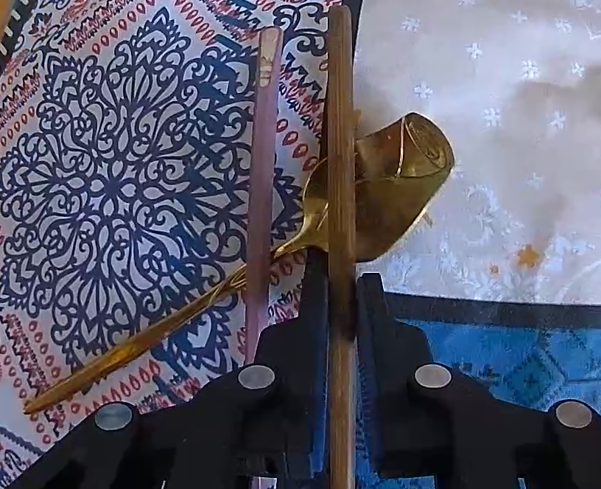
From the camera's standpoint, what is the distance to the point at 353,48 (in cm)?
13.6

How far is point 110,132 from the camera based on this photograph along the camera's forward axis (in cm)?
15.7

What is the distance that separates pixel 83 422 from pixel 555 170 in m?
0.14

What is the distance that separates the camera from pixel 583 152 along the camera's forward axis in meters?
0.12

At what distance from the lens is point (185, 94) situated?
15.1 centimetres

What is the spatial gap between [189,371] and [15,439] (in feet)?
0.31

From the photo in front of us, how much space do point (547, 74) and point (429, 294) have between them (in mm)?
81

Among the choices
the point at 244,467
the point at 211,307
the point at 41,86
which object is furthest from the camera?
the point at 41,86

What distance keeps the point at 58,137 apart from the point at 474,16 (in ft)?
0.54

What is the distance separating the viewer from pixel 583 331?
0.377ft

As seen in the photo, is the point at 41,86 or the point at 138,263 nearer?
the point at 138,263

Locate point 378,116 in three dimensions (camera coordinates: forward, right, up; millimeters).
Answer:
(132, 23, 39)

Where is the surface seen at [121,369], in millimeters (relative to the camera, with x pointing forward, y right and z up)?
(145, -61, -44)

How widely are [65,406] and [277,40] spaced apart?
0.508 feet

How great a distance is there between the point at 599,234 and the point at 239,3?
0.492ft

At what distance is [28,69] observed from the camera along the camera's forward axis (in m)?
0.17

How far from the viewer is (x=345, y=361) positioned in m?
0.12

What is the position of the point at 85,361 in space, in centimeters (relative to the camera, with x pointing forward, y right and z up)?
(14.8, -7.7, -4.4)

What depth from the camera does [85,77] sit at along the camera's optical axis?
16.5cm

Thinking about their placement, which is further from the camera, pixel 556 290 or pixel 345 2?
pixel 345 2

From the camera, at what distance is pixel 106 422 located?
0.07 meters

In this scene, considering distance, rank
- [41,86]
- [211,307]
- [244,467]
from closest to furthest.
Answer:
[244,467]
[211,307]
[41,86]
